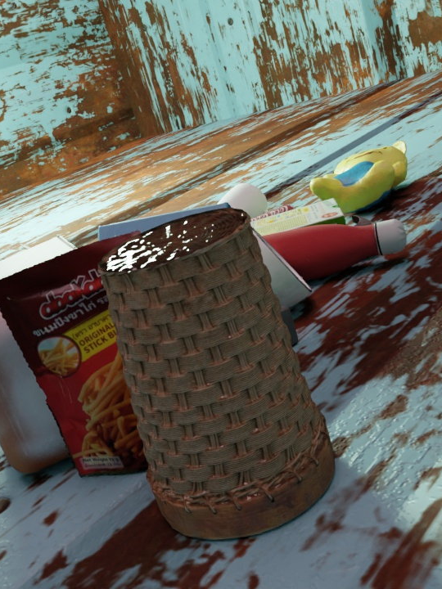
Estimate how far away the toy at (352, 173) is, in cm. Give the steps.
Edges: (316, 196), (406, 144)
Physical size: about 18.0 cm
Apparent size = sqrt((406 - 316)^2 + (196 - 144)^2) = 104 px
Focal length: about 750 px
Distance from the camera = focal length * physical size / apparent size = 750 * 18.0 / 104 = 129.8 cm
